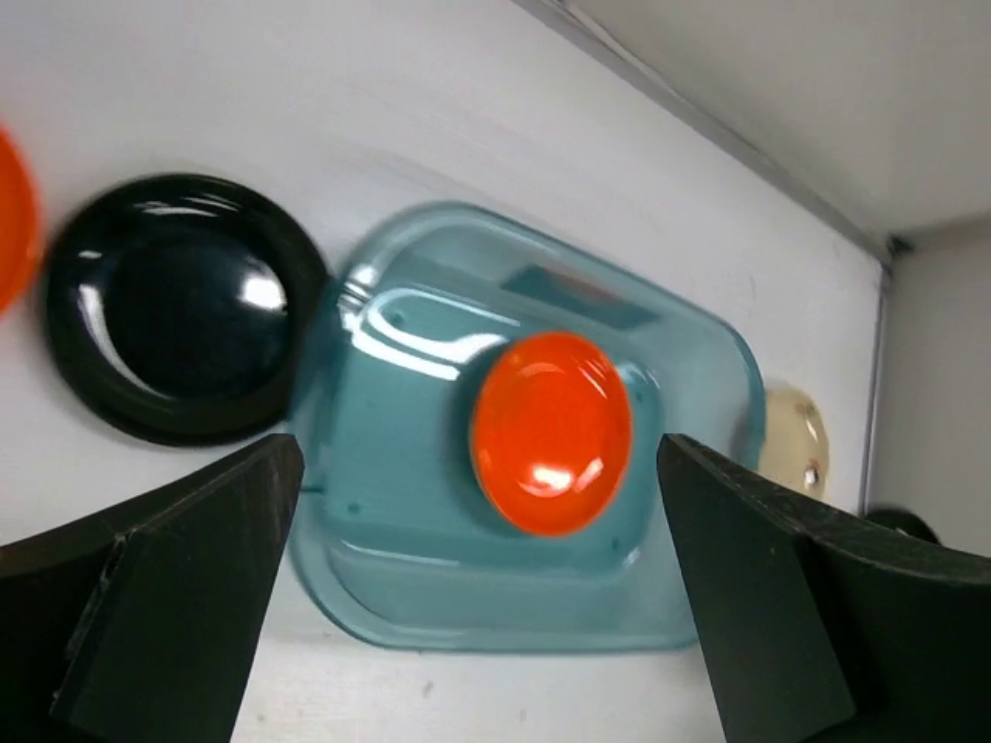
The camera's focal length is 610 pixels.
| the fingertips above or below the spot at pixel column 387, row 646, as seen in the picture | Above. |
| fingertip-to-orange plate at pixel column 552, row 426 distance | 12 inches. |
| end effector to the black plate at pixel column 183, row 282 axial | 7 inches. |
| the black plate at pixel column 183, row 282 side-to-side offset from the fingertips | 7 inches to the left. |
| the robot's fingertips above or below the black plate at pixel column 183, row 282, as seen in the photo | Below. |
